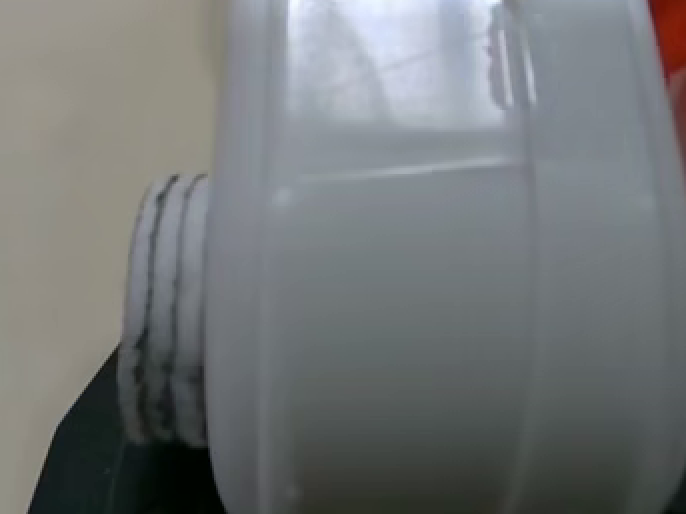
What's the 3D distance pixel (x=471, y=401) to pixel (x=623, y=15)?
=> Approx. 0.032 m.
How far is pixel (x=165, y=375) away from pixel (x=143, y=319)?
=> Approx. 0.005 m.
What depth would a depth sensor at the camera report for pixel (x=623, y=15)?
=> Approx. 0.060 m.
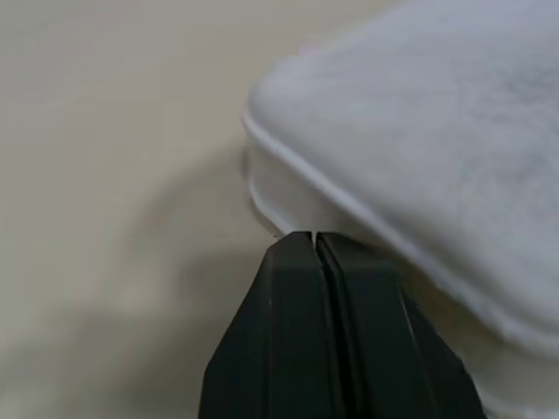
What's the 3D distance pixel (x=539, y=259) to pixel (x=444, y=182)?
=> Approx. 0.019 m.
How far is pixel (x=536, y=178) away from pixel (x=333, y=95)?
=> Approx. 0.040 m.
What depth would a depth sensor at the camera report for pixel (x=536, y=178)?
=> Approx. 0.090 m.
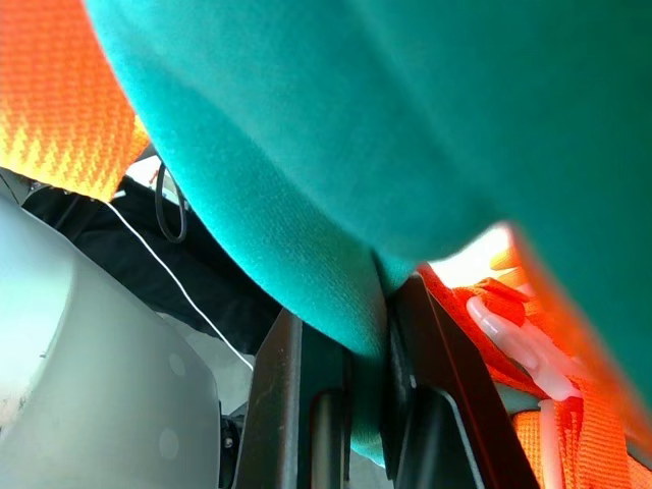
What's the 3D distance pixel (x=635, y=37) to pixel (x=260, y=191)?
=> Approx. 0.065 m.
How far is pixel (x=410, y=279) away from pixel (x=596, y=17)?
=> Approx. 0.052 m.
What depth would a depth sensor at the camera report for pixel (x=403, y=24)?
=> Approx. 0.060 m.
